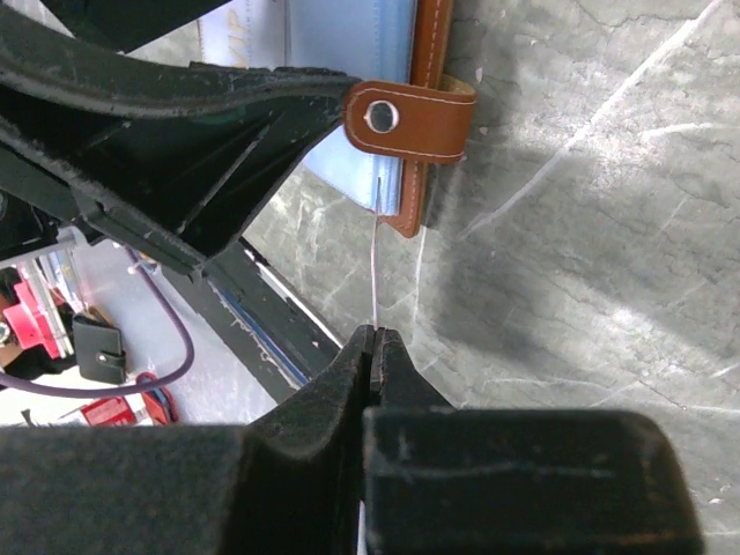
<question>If I'm looking through this camera, how far away is the spot at (140, 414)? Give it in metres. Roughly is fine.</question>
<answer>0.73</answer>
<question>Given the spot at (320, 330) and the spot at (17, 228), return the one farther from the camera.</question>
<answer>spot at (17, 228)</answer>
<question>Does the spot at (164, 407) sit beyond the 0.87 m mark from the camera? Return a boolean.</question>
<answer>False</answer>
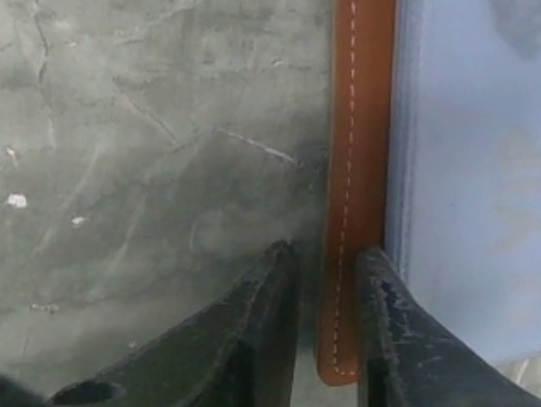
<question>If I'm looking through this camera, how far away is the spot at (103, 233)? Give it in metres. Roughly is fine.</question>
<answer>0.15</answer>
<question>Given the spot at (444, 363) and the spot at (164, 28), return the one farther from the camera.</question>
<answer>spot at (164, 28)</answer>
<question>Does the spot at (502, 147) sit beyond the 0.29 m mark from the camera? Return a boolean.</question>
<answer>False</answer>
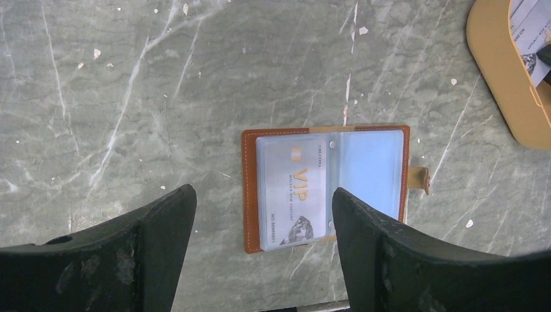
<question>If I'm looking through this camera, how far away is the spot at (259, 85)? Give it in metres. Roughly is fine.</question>
<answer>0.22</answer>
<question>Given the spot at (58, 110) and the spot at (202, 235), return the one farther from the camera.</question>
<answer>spot at (202, 235)</answer>
<question>Does the spot at (388, 186) sit beyond the 0.5 m mark from the camera? Return a boolean.</question>
<answer>False</answer>
